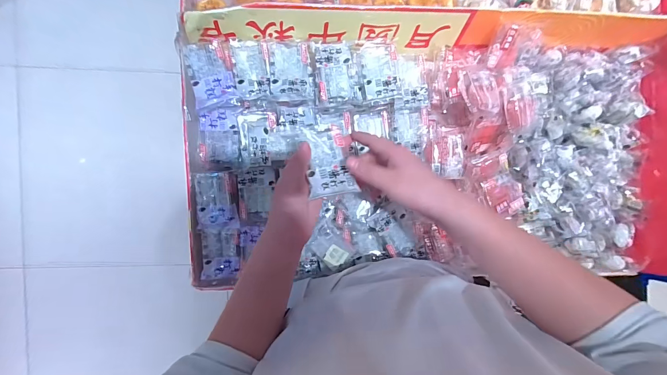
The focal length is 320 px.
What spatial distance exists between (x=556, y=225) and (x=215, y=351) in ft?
2.017

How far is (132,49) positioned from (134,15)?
0.157 m

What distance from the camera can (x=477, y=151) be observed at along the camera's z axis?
22.72 inches

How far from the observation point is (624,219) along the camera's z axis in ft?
2.050

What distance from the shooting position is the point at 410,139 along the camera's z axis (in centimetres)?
55.0

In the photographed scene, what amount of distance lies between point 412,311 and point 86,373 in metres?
1.968

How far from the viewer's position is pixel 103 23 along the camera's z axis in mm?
1523

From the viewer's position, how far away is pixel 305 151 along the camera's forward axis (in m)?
0.400

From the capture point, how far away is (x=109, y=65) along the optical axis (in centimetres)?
160.1

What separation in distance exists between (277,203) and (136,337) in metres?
1.840

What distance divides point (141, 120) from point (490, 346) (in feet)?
6.420

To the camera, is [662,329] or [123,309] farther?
[123,309]

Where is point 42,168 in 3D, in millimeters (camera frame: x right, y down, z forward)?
(-1272, -84, 1408)

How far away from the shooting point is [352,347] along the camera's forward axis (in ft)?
0.968

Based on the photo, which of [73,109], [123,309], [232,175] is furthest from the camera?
[123,309]

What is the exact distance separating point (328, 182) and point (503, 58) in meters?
0.389

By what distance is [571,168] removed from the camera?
1.949 feet

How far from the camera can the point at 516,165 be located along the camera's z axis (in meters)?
0.596

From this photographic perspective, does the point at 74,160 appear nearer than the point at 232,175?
No

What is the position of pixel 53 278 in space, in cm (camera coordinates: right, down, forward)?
(-126.6, 41.0, 145.5)

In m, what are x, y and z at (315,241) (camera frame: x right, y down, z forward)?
(-0.030, 0.089, 0.534)

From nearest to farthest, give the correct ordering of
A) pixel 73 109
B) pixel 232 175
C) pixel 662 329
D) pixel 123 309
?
1. pixel 662 329
2. pixel 232 175
3. pixel 73 109
4. pixel 123 309

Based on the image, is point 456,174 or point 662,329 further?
point 456,174
